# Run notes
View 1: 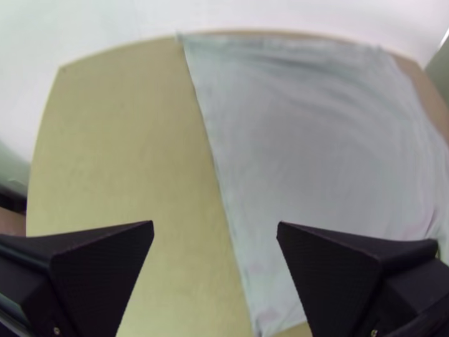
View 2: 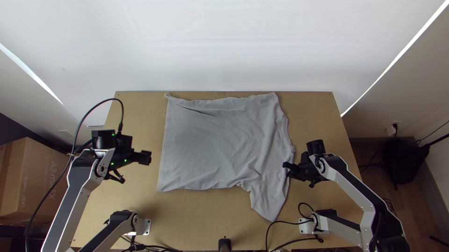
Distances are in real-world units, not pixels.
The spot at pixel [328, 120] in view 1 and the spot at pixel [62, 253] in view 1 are 0.375 meters apart.
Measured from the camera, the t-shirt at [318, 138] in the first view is 0.312 meters away.
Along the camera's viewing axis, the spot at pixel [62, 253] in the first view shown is 0.040 meters out.
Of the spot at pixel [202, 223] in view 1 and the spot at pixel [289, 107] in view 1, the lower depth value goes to the spot at pixel [202, 223] in view 1.
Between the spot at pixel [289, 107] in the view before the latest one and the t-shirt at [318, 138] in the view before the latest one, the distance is 0.069 meters.
